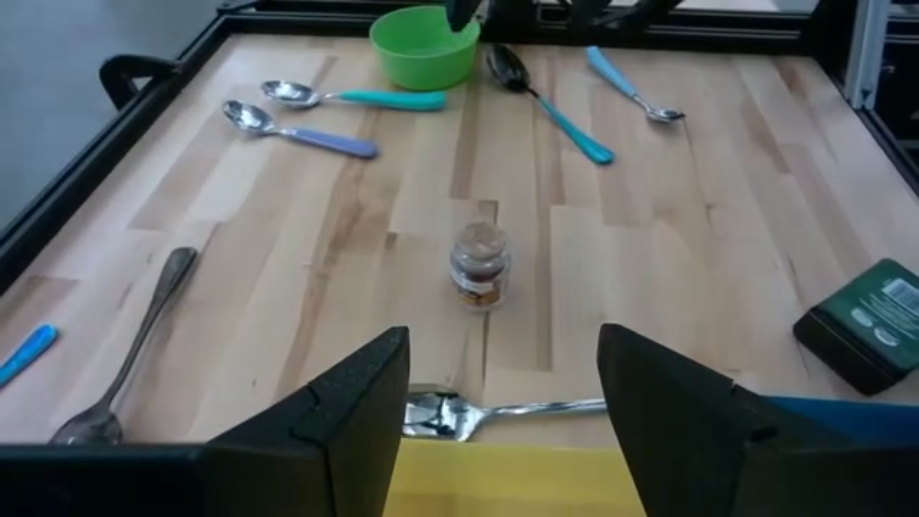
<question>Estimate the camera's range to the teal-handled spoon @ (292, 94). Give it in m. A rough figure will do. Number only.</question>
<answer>0.48</answer>
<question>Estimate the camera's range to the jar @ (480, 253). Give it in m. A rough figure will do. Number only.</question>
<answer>0.29</answer>
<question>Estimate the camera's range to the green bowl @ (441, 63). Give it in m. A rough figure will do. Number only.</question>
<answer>0.48</answer>
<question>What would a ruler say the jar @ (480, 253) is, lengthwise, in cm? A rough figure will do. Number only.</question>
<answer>6</answer>
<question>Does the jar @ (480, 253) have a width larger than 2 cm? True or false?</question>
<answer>true</answer>
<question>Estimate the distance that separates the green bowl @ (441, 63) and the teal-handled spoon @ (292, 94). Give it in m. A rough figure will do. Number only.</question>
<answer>0.16</answer>
